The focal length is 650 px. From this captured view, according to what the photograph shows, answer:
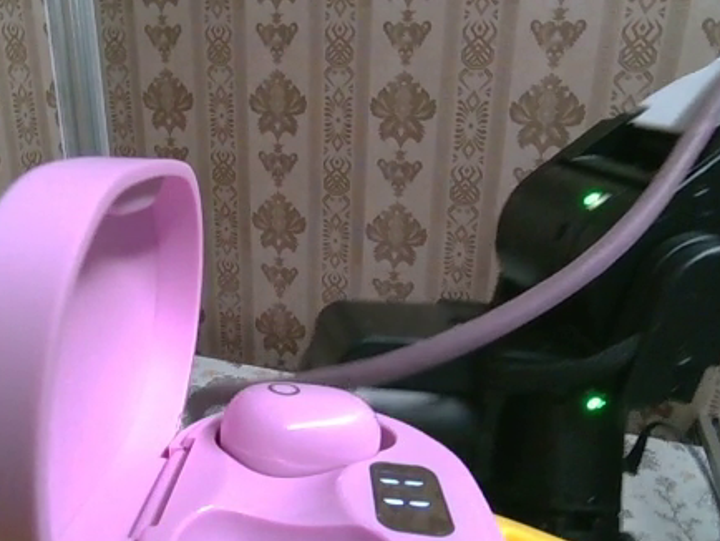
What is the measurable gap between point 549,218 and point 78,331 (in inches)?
7.62

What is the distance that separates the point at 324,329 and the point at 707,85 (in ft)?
0.514

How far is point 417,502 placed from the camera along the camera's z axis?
2.82 inches

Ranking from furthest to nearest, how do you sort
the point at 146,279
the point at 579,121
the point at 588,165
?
the point at 579,121 > the point at 588,165 > the point at 146,279

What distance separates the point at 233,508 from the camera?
2.64 inches

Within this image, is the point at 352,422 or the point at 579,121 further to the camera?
the point at 579,121

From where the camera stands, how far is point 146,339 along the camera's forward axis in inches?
3.55

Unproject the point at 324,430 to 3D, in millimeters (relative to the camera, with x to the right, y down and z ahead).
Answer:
(-4, 20, 78)

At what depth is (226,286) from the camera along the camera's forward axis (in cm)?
81.4

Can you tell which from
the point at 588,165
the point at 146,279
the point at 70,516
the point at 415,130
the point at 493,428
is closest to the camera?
the point at 70,516

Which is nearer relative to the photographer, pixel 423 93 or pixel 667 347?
pixel 667 347

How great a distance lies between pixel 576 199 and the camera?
0.750 ft

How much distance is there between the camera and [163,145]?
0.782 metres

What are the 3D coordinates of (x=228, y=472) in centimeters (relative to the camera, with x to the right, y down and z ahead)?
(-1.6, 2.4, 7.5)

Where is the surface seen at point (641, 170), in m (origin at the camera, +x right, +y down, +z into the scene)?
(0.094, -0.033, 0.228)

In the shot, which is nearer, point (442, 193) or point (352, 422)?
point (352, 422)

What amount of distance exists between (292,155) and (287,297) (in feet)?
0.568

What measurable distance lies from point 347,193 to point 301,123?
0.302 ft

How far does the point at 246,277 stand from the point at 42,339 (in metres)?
0.769

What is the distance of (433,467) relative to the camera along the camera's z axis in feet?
0.264

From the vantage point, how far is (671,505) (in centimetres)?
54.4

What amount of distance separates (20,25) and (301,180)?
1.168 feet

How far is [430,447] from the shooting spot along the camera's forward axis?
86mm
